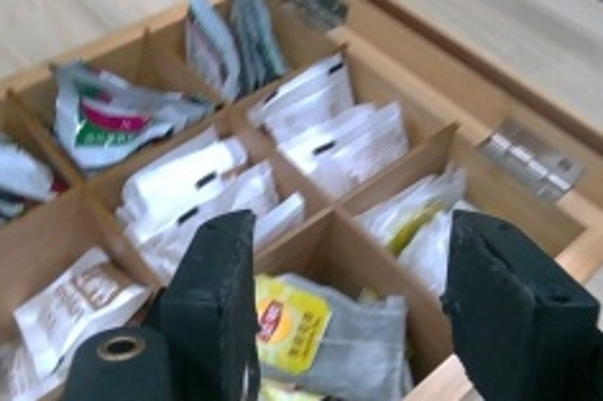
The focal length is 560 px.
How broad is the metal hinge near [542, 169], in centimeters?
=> 1.9 centimeters
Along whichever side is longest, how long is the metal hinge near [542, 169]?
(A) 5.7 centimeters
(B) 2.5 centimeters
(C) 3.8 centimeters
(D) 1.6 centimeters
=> C
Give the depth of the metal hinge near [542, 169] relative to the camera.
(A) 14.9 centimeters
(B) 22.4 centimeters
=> B
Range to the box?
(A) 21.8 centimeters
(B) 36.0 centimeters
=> A
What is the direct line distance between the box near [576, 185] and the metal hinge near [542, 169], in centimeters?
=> 1.4 centimeters
